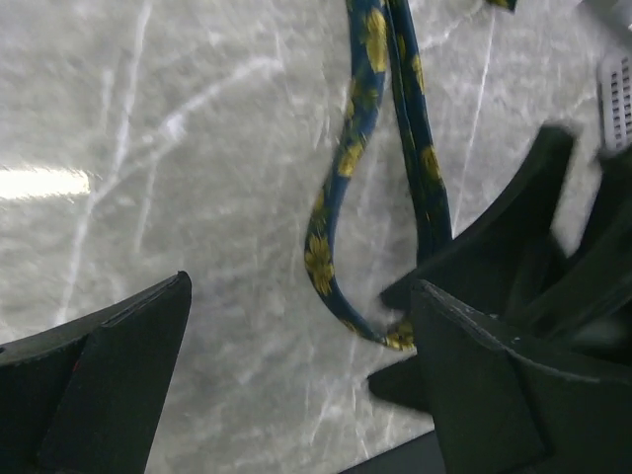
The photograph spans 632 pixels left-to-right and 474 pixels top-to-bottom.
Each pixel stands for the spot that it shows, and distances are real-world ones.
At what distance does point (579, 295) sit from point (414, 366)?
0.207 ft

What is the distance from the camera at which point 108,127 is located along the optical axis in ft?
0.733

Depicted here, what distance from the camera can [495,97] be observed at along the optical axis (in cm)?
39.0

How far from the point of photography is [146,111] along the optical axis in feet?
0.766

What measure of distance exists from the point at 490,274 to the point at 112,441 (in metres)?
0.163

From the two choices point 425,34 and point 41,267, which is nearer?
point 41,267

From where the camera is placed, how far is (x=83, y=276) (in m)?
0.217

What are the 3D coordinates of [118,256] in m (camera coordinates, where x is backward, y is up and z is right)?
(-0.226, -0.010, -0.115)

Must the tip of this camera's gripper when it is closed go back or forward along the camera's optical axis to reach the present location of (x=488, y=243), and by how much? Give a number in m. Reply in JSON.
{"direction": "forward", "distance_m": 0.026}

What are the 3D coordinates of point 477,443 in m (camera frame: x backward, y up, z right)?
(-0.088, -0.047, 0.038)

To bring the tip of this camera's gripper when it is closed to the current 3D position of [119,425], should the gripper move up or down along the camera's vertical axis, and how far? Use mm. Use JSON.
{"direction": "down", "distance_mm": 30}

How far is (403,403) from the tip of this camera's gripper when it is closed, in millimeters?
62

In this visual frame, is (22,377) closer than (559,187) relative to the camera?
Yes

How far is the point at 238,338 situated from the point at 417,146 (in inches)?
8.13

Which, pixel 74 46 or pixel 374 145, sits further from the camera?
pixel 374 145

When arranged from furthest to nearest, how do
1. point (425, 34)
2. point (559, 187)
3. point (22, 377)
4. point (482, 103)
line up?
1. point (482, 103)
2. point (425, 34)
3. point (559, 187)
4. point (22, 377)

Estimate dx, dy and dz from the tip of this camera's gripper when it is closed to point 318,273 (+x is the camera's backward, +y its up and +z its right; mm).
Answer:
(-128, -6, 9)

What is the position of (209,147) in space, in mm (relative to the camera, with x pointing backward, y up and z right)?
(-252, 60, -68)

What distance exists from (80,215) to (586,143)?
544mm

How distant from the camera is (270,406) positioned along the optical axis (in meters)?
0.271

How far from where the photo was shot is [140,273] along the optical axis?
0.231 m

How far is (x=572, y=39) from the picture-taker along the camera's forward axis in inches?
18.12

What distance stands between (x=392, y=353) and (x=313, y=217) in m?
0.135

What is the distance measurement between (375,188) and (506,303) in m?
0.154

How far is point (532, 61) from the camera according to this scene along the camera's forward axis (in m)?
0.422

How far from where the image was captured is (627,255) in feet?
0.305

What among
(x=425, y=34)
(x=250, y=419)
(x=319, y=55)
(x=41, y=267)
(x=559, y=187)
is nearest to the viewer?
(x=559, y=187)
